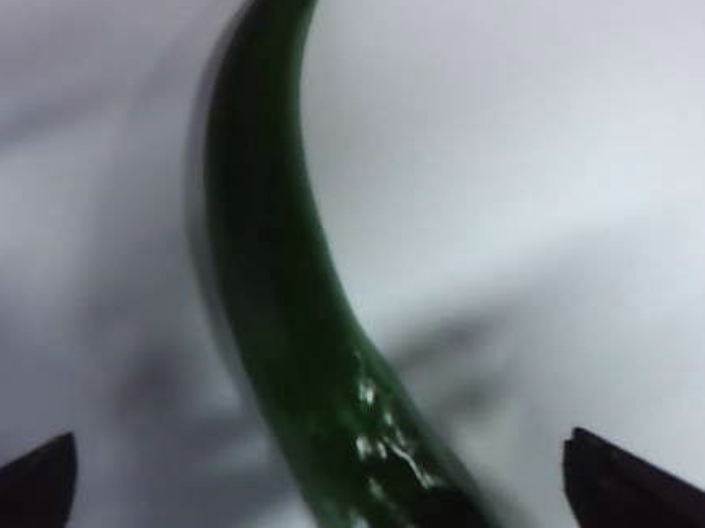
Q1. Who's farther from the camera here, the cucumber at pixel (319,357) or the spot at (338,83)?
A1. the spot at (338,83)

